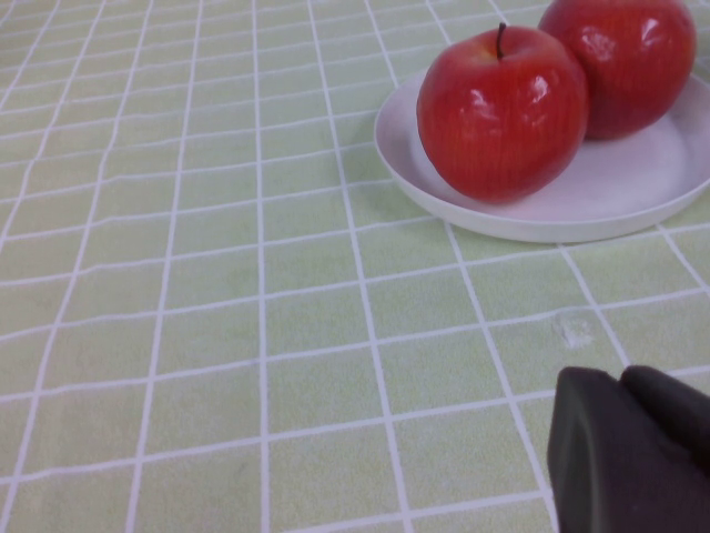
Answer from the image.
The estimated width of the apple at (504, 97) is 81 millimeters.
Of the white plate and the apple at (504, 97), the one nearer the lens is the apple.
The distance separating the white plate at (619, 188) and the apple at (504, 97) is roughly 93 millimeters.
